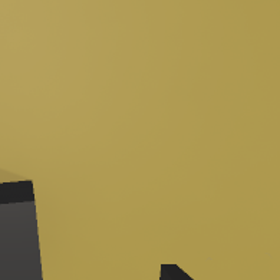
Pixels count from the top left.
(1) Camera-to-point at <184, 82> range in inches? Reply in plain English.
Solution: The point at <184, 82> is at a depth of 11.6 inches.
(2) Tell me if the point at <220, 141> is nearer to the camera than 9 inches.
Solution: no
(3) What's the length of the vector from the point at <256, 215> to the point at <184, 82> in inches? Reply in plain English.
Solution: Straight-line distance, the point at <256, 215> to the point at <184, 82>: 2.8 inches.
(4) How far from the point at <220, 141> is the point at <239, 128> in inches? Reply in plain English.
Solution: The point at <239, 128> and the point at <220, 141> are 0.4 inches apart.
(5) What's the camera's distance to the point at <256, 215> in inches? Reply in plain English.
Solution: In camera coordinates, the point at <256, 215> has a depth of 12.7 inches.
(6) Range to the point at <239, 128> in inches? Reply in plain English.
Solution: The depth at the point at <239, 128> is 12.1 inches.
